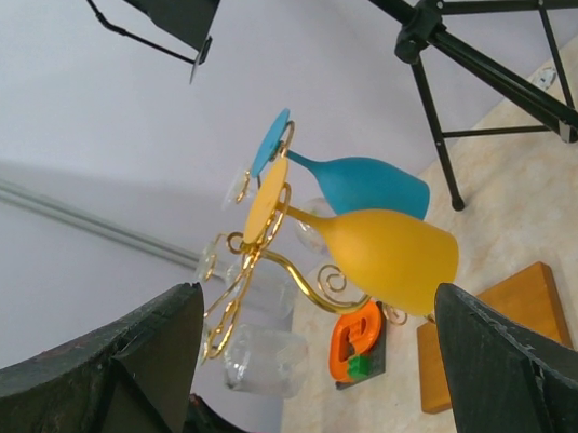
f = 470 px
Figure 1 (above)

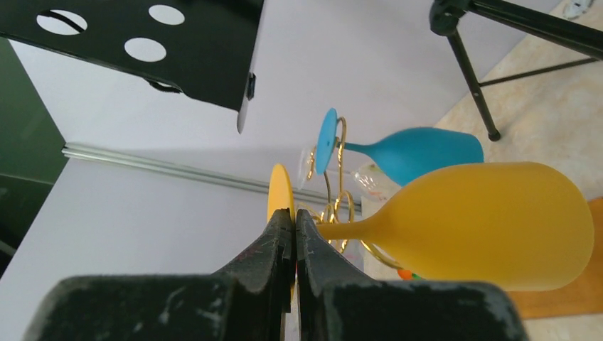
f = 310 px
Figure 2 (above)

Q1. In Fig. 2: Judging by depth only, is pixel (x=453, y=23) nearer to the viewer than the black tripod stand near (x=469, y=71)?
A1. yes

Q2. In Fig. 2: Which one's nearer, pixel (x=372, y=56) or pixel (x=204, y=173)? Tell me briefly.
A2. Looks like pixel (x=372, y=56).

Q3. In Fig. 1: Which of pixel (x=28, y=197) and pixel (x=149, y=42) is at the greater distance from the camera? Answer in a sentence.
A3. Pixel (x=28, y=197) lies farther out.

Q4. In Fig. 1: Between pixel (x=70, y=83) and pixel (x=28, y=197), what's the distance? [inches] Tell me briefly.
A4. Roughly 12.7 inches.

